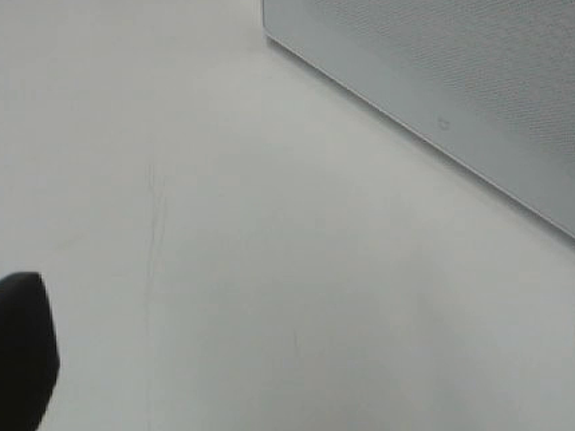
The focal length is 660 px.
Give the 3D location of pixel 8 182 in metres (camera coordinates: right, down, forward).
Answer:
(-0.184, -0.023, 0.451)

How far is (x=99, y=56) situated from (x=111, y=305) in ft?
0.714

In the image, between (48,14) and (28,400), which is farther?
(48,14)

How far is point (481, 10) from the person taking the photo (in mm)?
338

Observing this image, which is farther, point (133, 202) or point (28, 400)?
point (133, 202)

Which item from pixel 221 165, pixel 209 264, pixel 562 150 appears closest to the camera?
pixel 562 150

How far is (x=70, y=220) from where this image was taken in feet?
1.421

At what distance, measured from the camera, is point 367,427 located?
358 mm

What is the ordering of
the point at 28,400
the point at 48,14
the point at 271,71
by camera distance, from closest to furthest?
the point at 28,400, the point at 271,71, the point at 48,14

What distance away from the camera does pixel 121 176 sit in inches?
17.82

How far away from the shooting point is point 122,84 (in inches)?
19.75

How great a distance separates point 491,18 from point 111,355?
0.905 feet

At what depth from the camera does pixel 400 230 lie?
426 millimetres

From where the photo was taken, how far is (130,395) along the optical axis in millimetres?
370

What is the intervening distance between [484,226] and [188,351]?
0.199m

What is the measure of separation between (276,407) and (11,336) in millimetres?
270

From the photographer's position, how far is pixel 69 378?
1.234 ft

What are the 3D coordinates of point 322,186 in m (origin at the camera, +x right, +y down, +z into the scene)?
(0.024, -0.019, 0.446)

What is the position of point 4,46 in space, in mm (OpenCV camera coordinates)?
(-222, -134, 526)

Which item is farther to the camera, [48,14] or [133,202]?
[48,14]

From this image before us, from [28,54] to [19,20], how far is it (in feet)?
0.141

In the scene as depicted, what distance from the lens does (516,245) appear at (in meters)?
0.419

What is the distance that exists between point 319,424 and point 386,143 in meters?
0.199
